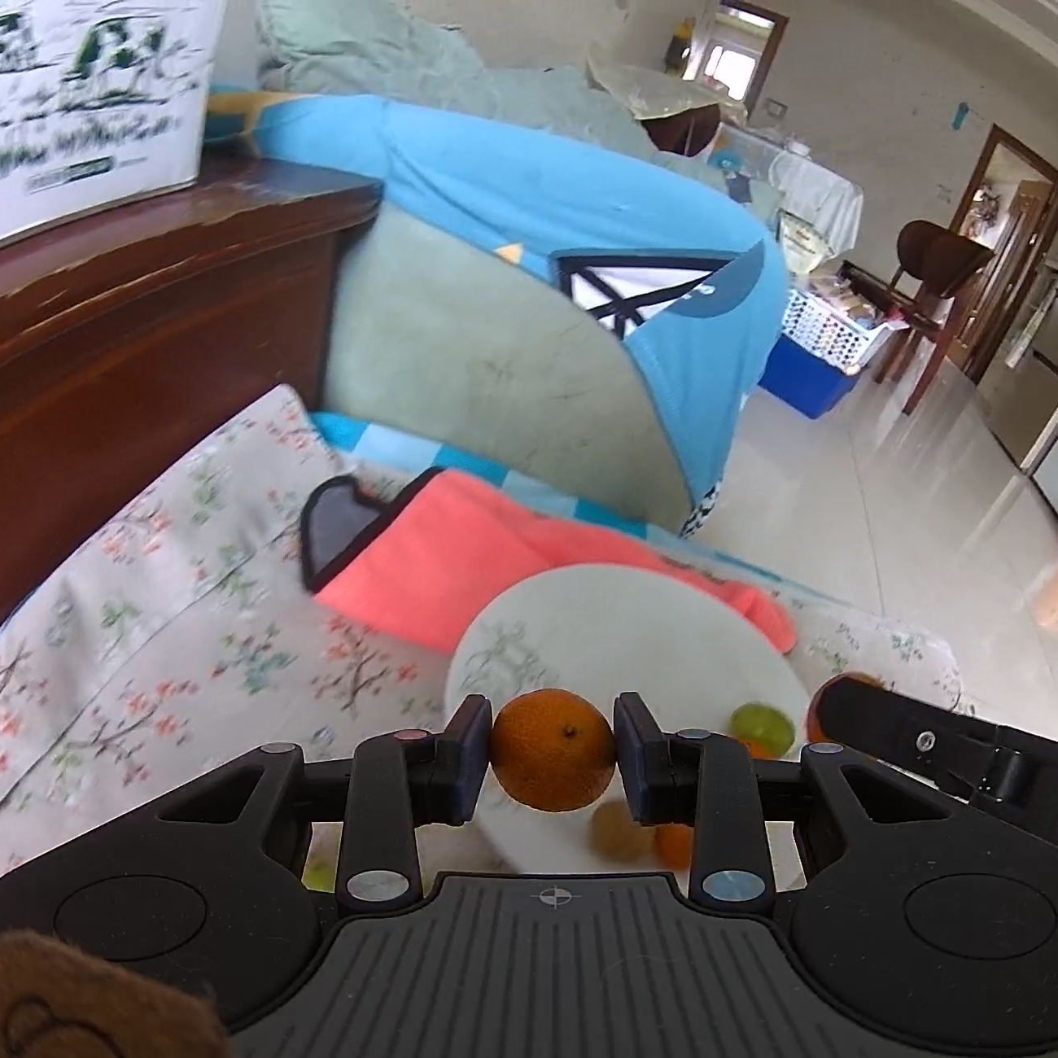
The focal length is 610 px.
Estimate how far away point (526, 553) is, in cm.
34.0
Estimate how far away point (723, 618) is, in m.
0.35
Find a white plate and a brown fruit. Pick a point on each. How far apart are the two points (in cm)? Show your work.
White plate: pixel (599, 633), depth: about 32.6 cm
Brown fruit: pixel (549, 744), depth: about 13.2 cm
Gap in the image plane: about 2.4 cm
Depth gap = 32.6 - 13.2 = 19.4 cm
Straight-line distance = sqrt(gap in the image plane^2 + depth gap^2) = sqrt(2.4^2 + 19.4^2) = 19.5 cm
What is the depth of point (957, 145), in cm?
293.6
